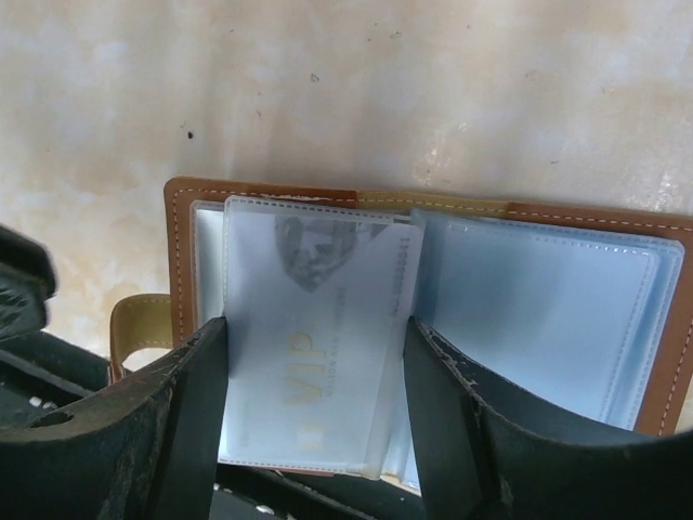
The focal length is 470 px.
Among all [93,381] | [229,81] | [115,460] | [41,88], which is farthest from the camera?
[93,381]

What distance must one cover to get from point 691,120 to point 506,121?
4.7 cm

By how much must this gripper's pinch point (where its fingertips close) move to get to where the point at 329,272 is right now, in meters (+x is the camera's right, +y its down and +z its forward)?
(0.004, -0.018, -0.014)

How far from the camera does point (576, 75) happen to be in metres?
0.131

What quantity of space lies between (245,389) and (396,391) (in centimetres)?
4.8

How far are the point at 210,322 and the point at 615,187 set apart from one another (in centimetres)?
12.2

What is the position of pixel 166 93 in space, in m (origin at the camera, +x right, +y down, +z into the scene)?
(-0.066, -0.061, 0.168)

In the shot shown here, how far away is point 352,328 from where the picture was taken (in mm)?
141

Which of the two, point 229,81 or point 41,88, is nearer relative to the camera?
point 229,81

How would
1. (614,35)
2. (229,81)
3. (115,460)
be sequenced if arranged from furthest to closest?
(229,81) > (614,35) > (115,460)

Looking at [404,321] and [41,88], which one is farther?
[41,88]

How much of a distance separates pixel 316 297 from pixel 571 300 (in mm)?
72

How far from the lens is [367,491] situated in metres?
0.189

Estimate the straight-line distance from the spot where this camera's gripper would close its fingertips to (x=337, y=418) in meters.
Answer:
0.030

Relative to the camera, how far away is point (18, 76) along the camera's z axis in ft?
0.608

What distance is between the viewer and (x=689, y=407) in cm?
14.1

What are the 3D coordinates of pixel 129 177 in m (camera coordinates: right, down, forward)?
(-0.085, -0.032, 0.180)

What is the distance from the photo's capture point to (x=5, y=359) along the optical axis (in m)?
0.228

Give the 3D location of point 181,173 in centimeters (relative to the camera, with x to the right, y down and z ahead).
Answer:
(-6.2, -3.2, 17.3)

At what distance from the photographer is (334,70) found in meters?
0.150

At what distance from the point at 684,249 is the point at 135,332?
0.160 metres

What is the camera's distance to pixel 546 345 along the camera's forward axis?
0.137 m

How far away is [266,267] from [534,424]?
0.276 ft

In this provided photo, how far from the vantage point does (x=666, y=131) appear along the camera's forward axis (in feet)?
0.421

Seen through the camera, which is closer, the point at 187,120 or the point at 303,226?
the point at 303,226

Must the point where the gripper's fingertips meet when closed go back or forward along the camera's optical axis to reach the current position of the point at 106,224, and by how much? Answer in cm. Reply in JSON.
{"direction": "forward", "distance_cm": 3.9}

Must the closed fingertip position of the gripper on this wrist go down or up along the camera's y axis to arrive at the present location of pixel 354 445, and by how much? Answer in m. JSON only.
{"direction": "down", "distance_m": 0.040}
